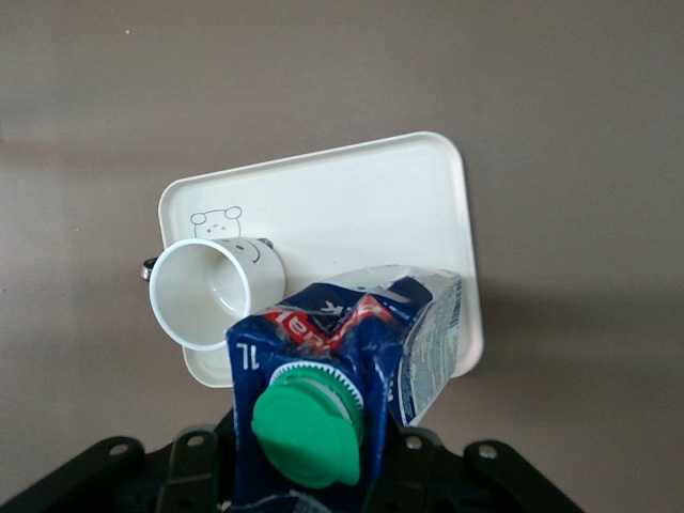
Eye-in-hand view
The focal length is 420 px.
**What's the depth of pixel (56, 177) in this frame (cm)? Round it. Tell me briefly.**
48 centimeters from the camera.

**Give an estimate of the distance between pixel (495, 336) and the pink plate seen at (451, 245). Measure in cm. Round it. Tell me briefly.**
I can't find the pink plate in this picture.

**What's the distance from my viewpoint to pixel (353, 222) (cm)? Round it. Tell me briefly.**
Estimated at 39 centimeters.

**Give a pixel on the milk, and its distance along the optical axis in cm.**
(353, 353), 12 centimeters

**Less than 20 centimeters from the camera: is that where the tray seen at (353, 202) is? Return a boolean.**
False

